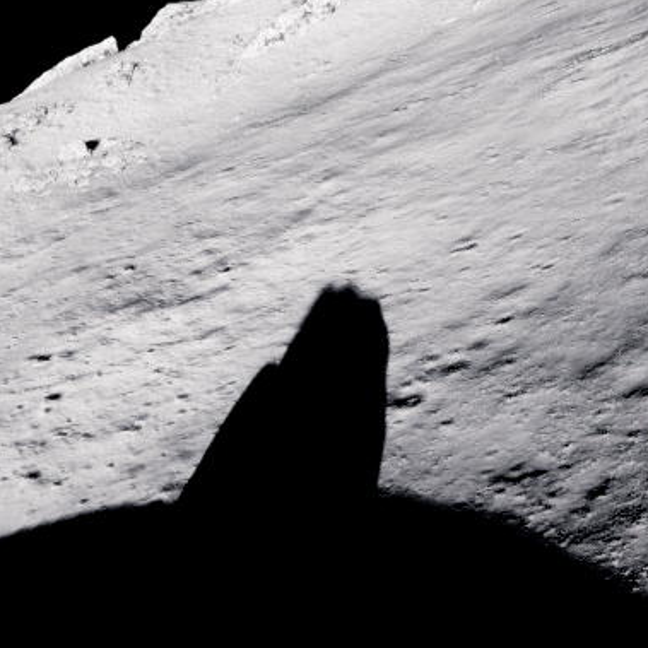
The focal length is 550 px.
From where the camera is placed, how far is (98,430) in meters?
17.4

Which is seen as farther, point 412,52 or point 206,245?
point 412,52

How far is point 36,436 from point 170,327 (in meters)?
5.50

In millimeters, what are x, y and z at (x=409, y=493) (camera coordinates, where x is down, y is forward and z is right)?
(2971, 9348, 1525)

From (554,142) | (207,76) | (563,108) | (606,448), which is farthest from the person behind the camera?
(207,76)

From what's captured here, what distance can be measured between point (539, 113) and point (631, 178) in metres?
7.74

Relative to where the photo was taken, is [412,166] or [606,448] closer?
[606,448]

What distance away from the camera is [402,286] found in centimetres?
1601

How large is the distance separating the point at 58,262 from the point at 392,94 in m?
20.9

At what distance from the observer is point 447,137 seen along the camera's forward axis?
910 inches

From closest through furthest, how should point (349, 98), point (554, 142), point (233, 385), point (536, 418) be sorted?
point (536, 418) → point (233, 385) → point (554, 142) → point (349, 98)

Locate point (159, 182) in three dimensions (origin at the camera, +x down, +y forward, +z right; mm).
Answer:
(-9429, 38857, -10699)

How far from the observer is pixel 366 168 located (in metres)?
24.7

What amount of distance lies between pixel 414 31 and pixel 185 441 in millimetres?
42533

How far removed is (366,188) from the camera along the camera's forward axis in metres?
23.0

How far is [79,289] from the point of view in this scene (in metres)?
27.2

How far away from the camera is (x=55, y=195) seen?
44.5 metres

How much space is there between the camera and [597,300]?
10689 millimetres

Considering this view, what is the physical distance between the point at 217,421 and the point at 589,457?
389 inches

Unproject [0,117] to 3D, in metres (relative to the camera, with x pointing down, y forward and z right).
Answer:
(-20.17, 59.31, -31.18)

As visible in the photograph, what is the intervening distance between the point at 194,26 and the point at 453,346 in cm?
6346

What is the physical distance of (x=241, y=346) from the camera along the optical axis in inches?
707

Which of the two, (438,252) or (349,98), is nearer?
(438,252)
